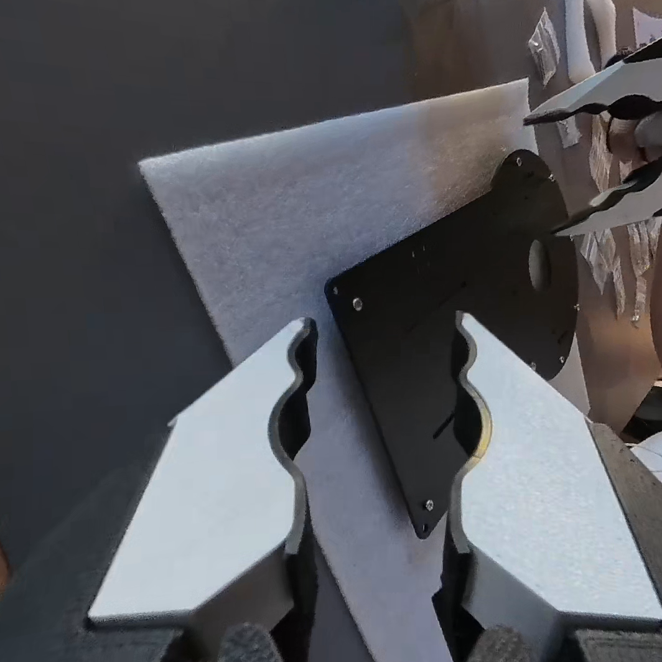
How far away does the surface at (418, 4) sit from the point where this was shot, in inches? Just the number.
10.9

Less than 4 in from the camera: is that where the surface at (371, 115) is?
No

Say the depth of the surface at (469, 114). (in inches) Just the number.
12.0

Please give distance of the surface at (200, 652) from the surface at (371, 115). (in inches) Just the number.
8.9

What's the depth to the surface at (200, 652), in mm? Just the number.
65

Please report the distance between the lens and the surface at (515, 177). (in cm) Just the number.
32.5

